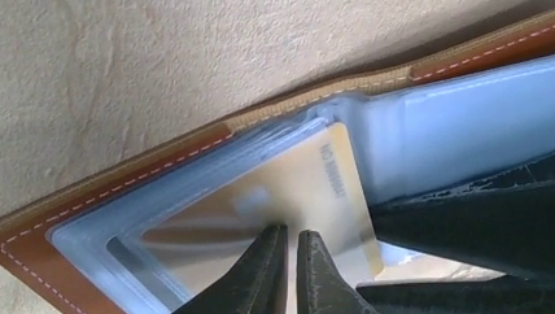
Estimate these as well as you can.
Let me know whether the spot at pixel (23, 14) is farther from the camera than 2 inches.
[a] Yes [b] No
[a] Yes
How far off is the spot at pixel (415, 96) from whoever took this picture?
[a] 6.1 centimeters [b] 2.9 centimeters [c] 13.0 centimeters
[c] 13.0 centimeters
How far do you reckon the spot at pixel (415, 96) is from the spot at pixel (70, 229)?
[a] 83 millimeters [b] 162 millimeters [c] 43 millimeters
[a] 83 millimeters
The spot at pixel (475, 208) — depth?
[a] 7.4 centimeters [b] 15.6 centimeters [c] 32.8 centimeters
[b] 15.6 centimeters
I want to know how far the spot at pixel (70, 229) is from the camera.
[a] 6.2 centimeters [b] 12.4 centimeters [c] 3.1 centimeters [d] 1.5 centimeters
[b] 12.4 centimeters
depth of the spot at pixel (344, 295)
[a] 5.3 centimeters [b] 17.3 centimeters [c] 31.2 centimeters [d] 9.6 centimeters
[d] 9.6 centimeters
